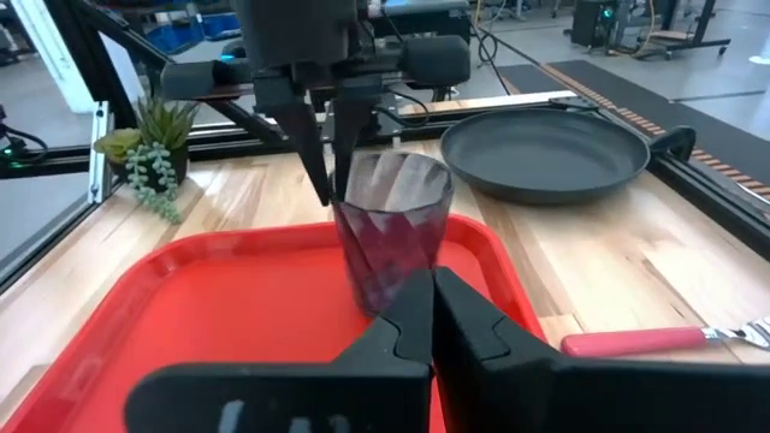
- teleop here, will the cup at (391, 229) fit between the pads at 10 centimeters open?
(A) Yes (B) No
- (A)
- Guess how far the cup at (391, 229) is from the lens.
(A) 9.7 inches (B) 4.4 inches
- (A)
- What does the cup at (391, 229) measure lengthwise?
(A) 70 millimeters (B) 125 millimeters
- (B)
